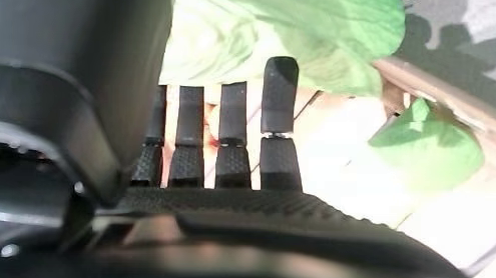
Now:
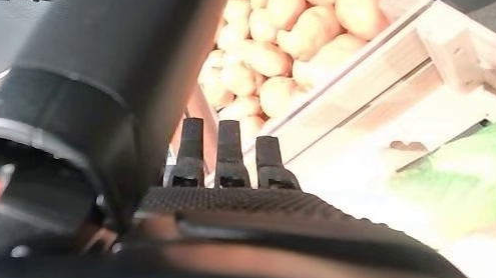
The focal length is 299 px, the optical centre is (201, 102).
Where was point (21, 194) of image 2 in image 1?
on the gripper
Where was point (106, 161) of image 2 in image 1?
on the gripper
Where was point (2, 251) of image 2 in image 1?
on the gripper
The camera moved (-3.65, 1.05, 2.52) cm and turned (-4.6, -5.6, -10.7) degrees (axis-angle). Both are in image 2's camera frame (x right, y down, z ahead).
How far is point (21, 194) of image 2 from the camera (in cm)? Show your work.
Same point in image 1: it moves with the camera, so can't triangulate
Estimated depth: about 4.9 cm
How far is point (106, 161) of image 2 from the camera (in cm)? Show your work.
Same point in image 1: it moves with the camera, so can't triangulate
Estimated depth: about 5.4 cm
